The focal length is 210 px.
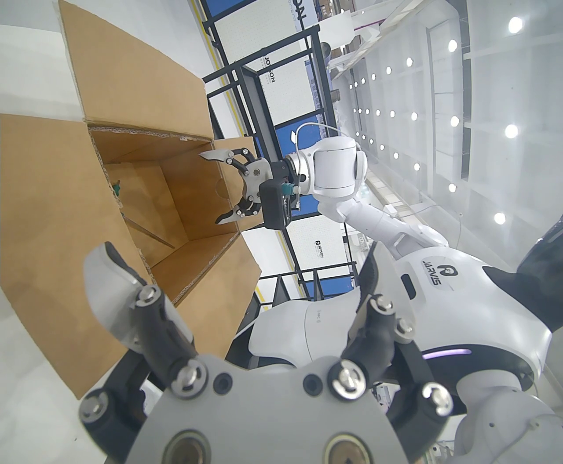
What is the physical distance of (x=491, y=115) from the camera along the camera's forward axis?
3.08m

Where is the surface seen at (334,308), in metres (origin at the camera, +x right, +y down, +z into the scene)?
(0.169, 0.189, 0.544)

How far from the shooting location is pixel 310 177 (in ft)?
1.18

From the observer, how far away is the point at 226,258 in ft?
1.40

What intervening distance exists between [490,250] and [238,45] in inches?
208.40

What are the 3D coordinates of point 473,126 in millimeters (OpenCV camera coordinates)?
(3607, -1936, 3445)

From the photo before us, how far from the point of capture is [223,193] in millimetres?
514

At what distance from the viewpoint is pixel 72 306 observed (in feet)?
0.53

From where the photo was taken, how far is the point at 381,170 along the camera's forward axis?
19.244ft

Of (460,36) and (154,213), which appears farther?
(460,36)

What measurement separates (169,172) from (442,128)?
5455 mm

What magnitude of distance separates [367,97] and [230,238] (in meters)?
6.69

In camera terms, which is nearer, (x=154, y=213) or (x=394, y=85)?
(x=154, y=213)

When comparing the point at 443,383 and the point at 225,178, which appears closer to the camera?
the point at 443,383

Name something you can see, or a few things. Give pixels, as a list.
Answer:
- green handle (116,187)

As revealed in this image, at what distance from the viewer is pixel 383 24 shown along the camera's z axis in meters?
3.71

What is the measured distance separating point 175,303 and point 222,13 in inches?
133.58

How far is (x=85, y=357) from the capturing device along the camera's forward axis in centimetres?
15.9
